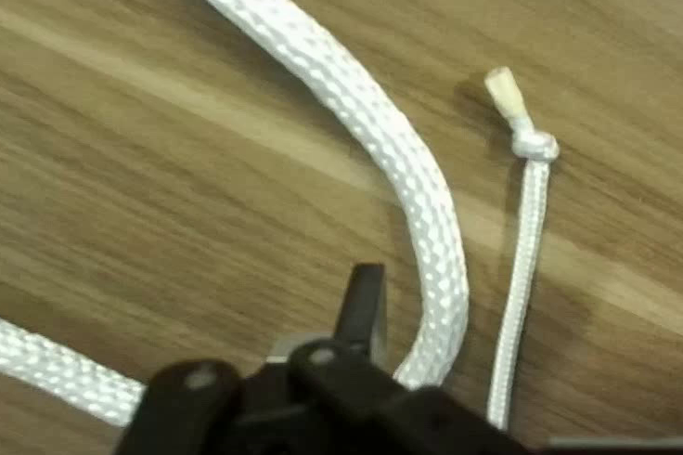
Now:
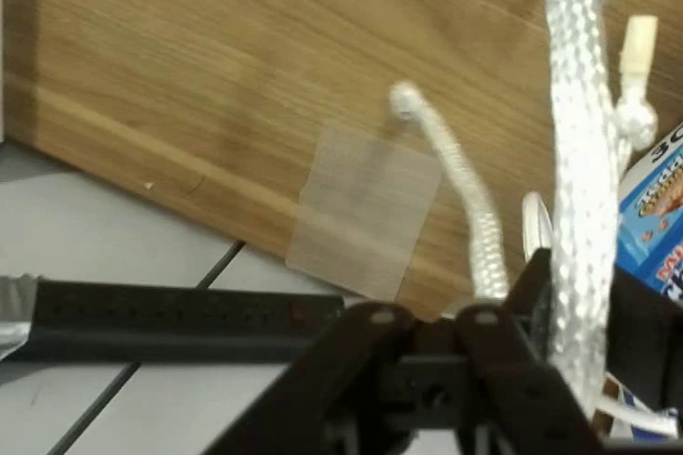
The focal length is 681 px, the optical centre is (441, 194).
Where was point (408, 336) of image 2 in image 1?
on the gripper
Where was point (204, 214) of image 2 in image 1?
out of view
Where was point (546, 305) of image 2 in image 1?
on the gripper
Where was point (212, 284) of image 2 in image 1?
out of view
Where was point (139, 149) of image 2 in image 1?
out of view
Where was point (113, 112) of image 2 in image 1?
out of view
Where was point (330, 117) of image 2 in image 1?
out of view
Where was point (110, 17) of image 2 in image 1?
out of view
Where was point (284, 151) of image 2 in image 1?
out of view
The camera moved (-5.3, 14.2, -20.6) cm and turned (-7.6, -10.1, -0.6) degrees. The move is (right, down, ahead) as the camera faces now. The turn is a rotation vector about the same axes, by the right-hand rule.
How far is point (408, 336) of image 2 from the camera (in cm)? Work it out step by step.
In image 1: it moves with the camera, so can't triangulate
Depth by eye ≈ 11.9 cm
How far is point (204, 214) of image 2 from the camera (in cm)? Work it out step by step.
In image 1: out of view, so can't triangulate
Depth by eye ≈ 53.7 cm
